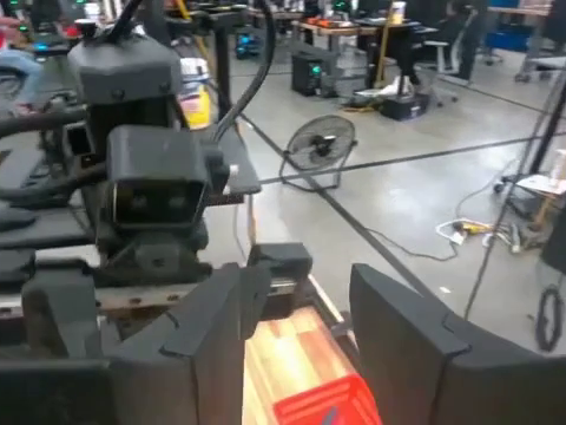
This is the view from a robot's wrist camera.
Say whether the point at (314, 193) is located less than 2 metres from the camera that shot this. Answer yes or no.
No

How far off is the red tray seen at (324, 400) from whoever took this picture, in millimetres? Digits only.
606

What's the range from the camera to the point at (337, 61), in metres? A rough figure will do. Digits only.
5.22

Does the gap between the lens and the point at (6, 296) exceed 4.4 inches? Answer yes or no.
Yes

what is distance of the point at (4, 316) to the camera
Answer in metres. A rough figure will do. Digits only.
0.17

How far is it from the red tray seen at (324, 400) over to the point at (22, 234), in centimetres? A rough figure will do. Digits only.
78

